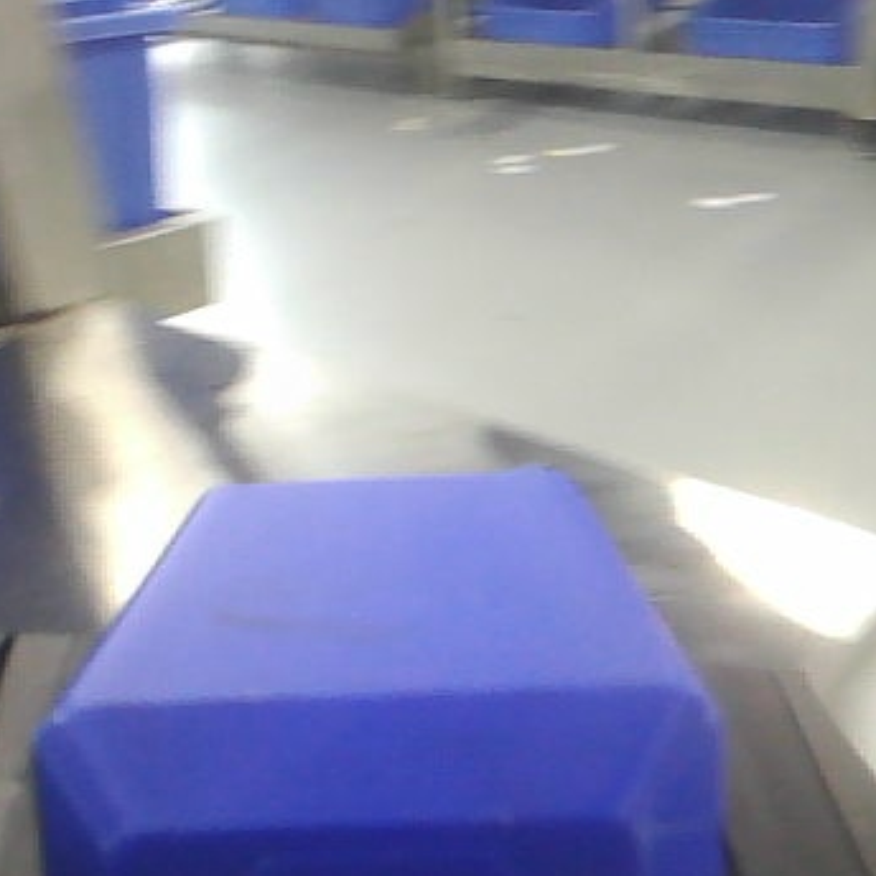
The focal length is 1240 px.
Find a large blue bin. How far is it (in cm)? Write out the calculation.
Location: (378, 767)
Opposite edges: (42, 802), (719, 802)
Size in the image = 719 - 42 = 677 px
True size ~ 4.3 cm
Distance = focal length * true size / size in the image = 1240 * 4.3 / 677 = 7.9 cm
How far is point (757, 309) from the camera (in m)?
2.217
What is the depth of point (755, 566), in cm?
49.2
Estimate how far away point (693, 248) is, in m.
2.445
